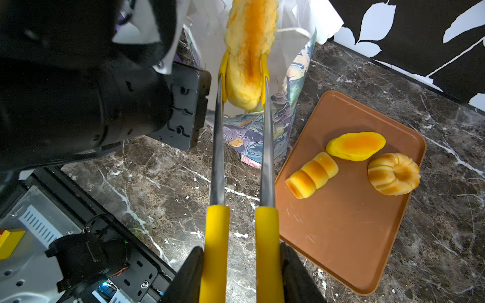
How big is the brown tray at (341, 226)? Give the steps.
True size ≈ 38.0 cm
Opposite edges: (312, 261), (386, 116)
Apparent size = sqrt((386 - 312)^2 + (261 - 116)^2) = 163 px
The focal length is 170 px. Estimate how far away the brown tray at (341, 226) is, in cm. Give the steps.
Distance = focal length * true size / apparent size = 170 * 38.0 / 163 = 39.6 cm
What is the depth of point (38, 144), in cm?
7.3
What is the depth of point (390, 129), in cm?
42.8
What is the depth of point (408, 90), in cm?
45.7
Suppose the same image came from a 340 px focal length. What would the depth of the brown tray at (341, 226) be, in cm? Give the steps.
Distance = focal length * true size / apparent size = 340 * 38.0 / 163 = 79.3 cm
